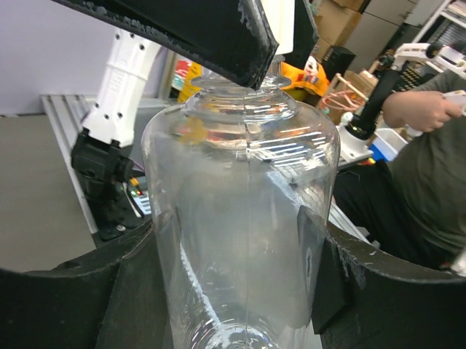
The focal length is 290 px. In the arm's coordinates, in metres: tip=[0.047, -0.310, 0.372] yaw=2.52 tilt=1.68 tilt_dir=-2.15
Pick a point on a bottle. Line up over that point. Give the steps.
Bottle: at (238, 158)
Spot straight below the gripper: below the image
Error right in the image ≈ -0.022 m
Error up in the image ≈ -0.040 m (measured parallel to the ground, though from here the point appears above the landing spot)
Image right, in the arm's axes = (cos(yaw), sin(yaw)) = (cos(2.52), sin(2.52)) = (-0.813, 0.582)
Image up, in the arm's axes = (-sin(yaw), cos(yaw)) = (-0.582, -0.813)
Move = error right * image right + error up * image up = -0.022 * (-0.813, 0.582) + (-0.040) * (-0.582, -0.813) = (0.041, 0.020) m
New position = tip + move = (0.047, -0.310) + (0.041, 0.020) = (0.088, -0.290) m
Distance to move = sqrt(0.041^2 + 0.020^2) = 0.046 m
Lined up before moving (within 0.02 m)? 0.046 >= 0.02, so no
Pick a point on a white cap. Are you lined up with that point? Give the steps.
White cap: at (279, 10)
Spot straight below the gripper: below the image
Error right in the image ≈ -0.020 m
Error up in the image ≈ -0.007 m (measured parallel to the ground, though from here the point appears above the landing spot)
Image right, in the arm's axes = (cos(yaw), sin(yaw)) = (cos(2.52), sin(2.52)) = (-0.813, 0.582)
Image up, in the arm's axes = (-sin(yaw), cos(yaw)) = (-0.582, -0.813)
Move = error right * image right + error up * image up = -0.020 * (-0.813, 0.582) + (-0.007) * (-0.582, -0.813) = (0.020, -0.006) m
New position = tip + move = (0.047, -0.310) + (0.020, -0.006) = (0.067, -0.316) m
Distance to move = sqrt(0.020^2 + (-0.006)^2) = 0.021 m
Lined up (within 0.02 m)? 0.021 >= 0.02, so no
